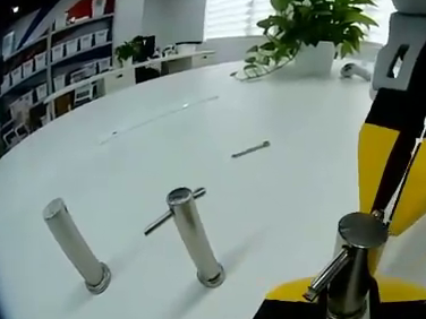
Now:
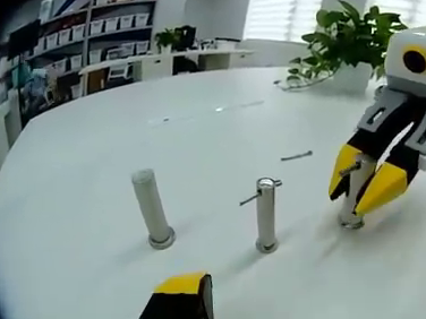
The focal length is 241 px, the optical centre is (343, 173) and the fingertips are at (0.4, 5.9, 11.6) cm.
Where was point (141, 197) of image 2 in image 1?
[58, 234]
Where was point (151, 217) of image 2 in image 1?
[76, 256]
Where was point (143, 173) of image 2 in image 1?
[52, 205]
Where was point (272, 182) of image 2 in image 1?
[188, 194]
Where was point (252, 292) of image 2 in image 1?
out of view
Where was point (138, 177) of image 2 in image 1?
[48, 210]
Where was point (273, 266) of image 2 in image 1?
[221, 304]
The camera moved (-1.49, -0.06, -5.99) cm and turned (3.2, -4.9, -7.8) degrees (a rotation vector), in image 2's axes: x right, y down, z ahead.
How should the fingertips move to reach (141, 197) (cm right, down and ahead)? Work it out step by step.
Same point in image 1: (58, 234)
Lens distortion: too large to triangulate
Depth ≈ 12.6 cm
Right of the camera ≈ -14.4 cm
Down from the camera ≈ 1.7 cm
From the fingertips = (right, down, depth) - fingertips = (-14.4, 1.7, 12.6) - (0.4, 5.9, 11.6) = (-14.8, -4.2, 1.0) cm
Is that point where the fingertips would close? no
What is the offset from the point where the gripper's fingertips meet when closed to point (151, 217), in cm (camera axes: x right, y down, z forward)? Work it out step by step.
Same point in image 1: (76, 256)
Lens distortion: too large to triangulate
Depth ≈ 13.6 cm
Right of the camera ≈ -14.5 cm
Down from the camera ≈ 3.3 cm
From the fingertips = (right, down, depth) - fingertips = (-14.5, 3.3, 13.6) - (0.4, 5.9, 11.6) = (-14.9, -2.6, 2.0) cm
Is that point where the fingertips would close? no
